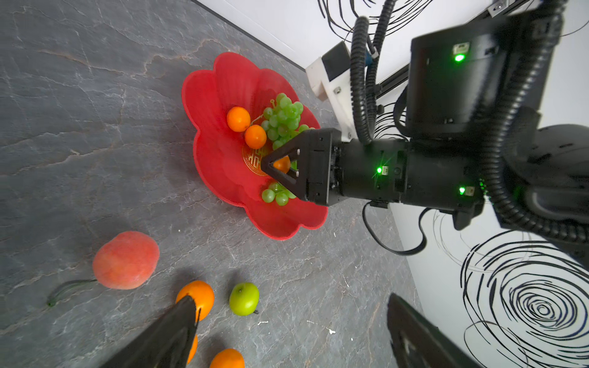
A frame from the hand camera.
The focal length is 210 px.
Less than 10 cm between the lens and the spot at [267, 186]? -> No
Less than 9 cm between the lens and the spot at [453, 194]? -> No
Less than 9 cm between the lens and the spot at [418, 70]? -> No
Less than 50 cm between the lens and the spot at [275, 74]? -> Yes
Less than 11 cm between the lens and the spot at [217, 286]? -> No
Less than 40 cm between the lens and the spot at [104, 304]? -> Yes
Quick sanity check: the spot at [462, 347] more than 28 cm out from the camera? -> Yes
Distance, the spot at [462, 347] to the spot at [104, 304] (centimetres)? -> 82.1 cm
